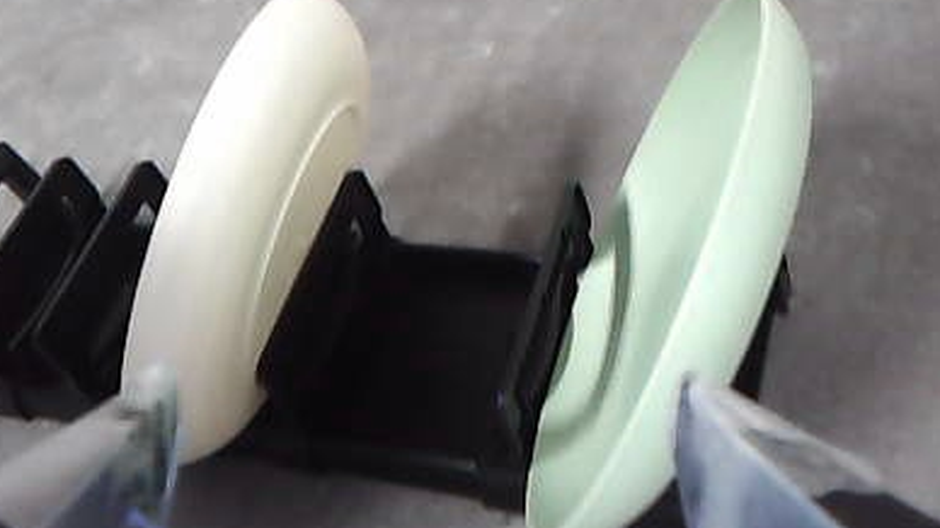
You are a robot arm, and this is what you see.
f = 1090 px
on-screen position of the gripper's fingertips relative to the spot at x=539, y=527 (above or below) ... above
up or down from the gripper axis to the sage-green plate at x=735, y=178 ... down
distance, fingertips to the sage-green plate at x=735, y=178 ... 6.4 inches
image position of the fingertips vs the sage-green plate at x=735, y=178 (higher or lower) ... lower
